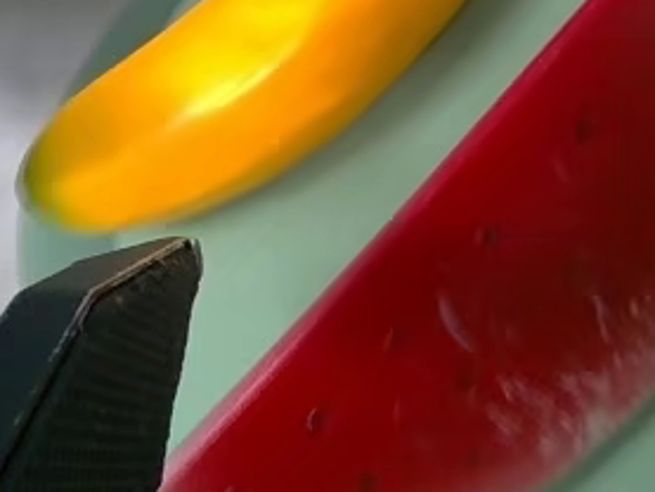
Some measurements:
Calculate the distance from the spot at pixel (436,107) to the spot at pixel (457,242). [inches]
3.4
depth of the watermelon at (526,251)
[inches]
4.7
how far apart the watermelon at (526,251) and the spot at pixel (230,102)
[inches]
3.5
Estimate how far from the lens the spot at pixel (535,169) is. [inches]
4.4
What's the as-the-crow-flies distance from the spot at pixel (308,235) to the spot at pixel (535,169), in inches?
3.8
